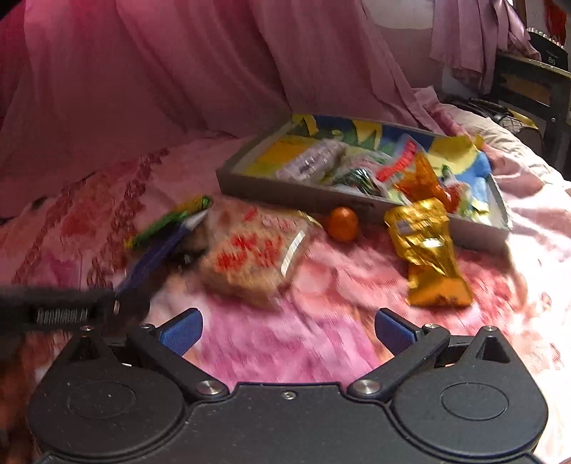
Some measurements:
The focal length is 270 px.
**Say which is nearer to the lens: the spot at (136,348) or the spot at (487,296).**
the spot at (136,348)

**Estimate the distance from the camera to the spot at (294,196).**
11.5in

**Range to the spot at (377,352)?**
6.9in

